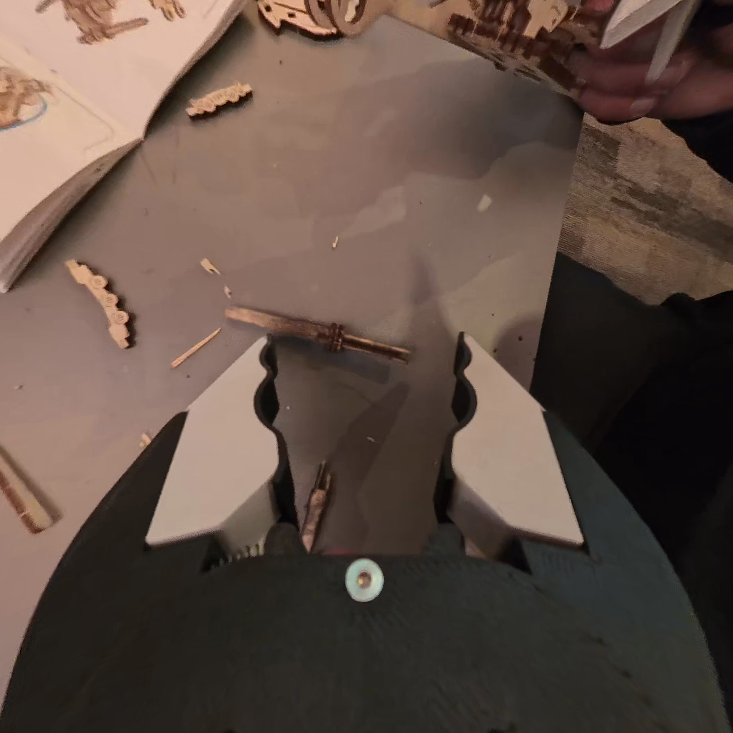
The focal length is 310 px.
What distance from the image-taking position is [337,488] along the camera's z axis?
16.0cm

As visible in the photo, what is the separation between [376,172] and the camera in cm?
16.6

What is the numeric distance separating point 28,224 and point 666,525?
1.005 feet

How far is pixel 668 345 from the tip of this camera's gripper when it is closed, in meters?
0.223

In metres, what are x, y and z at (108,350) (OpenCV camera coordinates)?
(-0.114, -0.007, 0.136)

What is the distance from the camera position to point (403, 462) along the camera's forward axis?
169mm

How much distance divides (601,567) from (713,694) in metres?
0.016

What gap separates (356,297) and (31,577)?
187 mm

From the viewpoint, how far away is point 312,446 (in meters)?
0.157

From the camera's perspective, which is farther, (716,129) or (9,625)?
(716,129)

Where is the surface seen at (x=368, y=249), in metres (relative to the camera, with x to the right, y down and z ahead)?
(0.001, -0.063, 0.165)

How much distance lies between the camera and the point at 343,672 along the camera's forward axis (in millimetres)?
40

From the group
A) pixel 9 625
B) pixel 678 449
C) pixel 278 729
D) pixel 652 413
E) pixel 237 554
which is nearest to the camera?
pixel 278 729

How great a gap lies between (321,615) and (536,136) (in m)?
0.255

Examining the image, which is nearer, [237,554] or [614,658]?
[614,658]

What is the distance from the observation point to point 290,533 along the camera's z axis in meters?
0.058

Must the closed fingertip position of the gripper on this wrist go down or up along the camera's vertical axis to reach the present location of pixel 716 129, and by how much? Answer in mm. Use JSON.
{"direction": "up", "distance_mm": 132}

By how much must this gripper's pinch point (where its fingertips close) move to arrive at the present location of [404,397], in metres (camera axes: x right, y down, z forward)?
(0.021, 0.033, 0.018)

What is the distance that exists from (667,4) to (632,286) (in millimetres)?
1323

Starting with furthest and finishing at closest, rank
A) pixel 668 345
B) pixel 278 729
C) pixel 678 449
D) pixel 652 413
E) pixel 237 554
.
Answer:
pixel 668 345, pixel 652 413, pixel 678 449, pixel 237 554, pixel 278 729

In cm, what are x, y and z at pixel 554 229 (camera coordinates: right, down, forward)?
(11.8, -8.6, 19.2)

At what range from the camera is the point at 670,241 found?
1.132m

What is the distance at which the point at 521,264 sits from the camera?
18.7cm

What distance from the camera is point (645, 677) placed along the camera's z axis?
43 millimetres

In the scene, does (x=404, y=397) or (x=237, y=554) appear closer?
(x=237, y=554)

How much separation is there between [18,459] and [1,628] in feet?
0.227

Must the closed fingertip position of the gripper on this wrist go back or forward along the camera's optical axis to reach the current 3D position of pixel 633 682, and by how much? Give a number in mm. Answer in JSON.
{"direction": "back", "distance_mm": 112}
